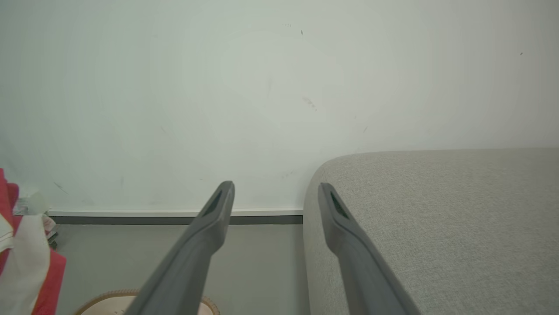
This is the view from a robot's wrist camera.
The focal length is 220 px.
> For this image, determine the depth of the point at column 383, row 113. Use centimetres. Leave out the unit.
57.3
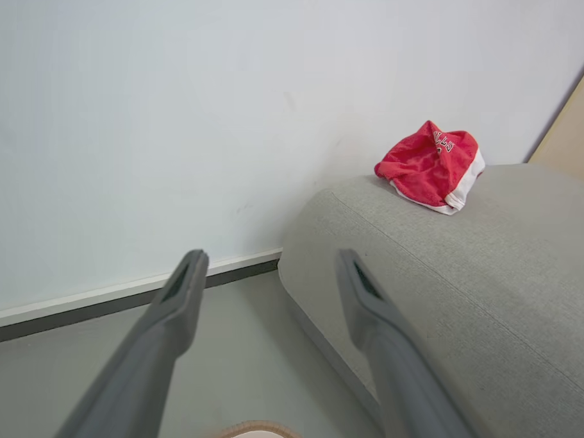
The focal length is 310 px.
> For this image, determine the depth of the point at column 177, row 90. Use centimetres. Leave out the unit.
45.1
